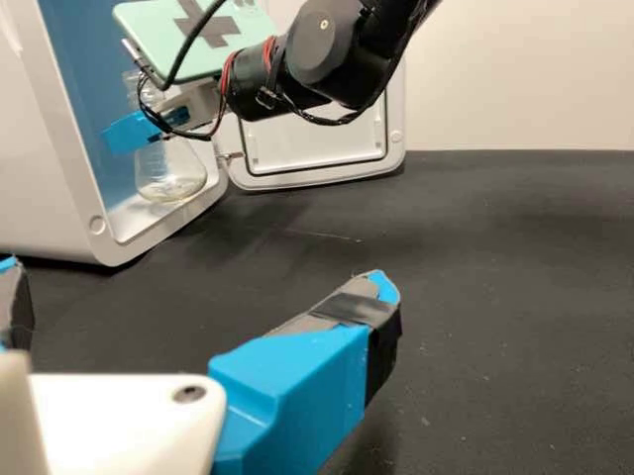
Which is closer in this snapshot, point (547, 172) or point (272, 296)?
point (272, 296)

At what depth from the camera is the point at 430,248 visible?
455 millimetres

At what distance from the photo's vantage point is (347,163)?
25.86 inches

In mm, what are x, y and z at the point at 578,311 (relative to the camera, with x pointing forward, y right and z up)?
(343, 201, -55)

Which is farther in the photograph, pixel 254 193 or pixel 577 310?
pixel 254 193

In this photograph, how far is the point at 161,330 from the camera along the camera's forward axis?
372mm

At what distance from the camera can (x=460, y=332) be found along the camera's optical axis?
33.3 centimetres

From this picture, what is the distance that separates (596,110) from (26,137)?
73.7 centimetres

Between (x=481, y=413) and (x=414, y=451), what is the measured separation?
0.05 m

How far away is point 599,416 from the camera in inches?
10.10

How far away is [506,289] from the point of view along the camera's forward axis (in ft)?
1.24

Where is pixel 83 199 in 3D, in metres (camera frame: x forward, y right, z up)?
(0.426, -0.220, 0.038)

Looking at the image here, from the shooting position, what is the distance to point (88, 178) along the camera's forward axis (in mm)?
427

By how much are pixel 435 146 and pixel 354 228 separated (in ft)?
1.09

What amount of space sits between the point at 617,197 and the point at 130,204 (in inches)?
23.80

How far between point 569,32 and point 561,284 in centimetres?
45.4

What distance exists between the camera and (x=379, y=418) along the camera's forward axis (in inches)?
10.60

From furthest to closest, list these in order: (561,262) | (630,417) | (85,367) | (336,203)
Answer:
1. (336,203)
2. (561,262)
3. (85,367)
4. (630,417)

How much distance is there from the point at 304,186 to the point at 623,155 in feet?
1.53

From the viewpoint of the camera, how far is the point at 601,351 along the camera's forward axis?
0.30 meters

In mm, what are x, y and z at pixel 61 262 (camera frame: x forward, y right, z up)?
(508, -286, -27)

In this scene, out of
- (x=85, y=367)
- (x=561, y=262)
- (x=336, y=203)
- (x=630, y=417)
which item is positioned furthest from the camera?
(x=336, y=203)

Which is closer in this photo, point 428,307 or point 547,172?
point 428,307
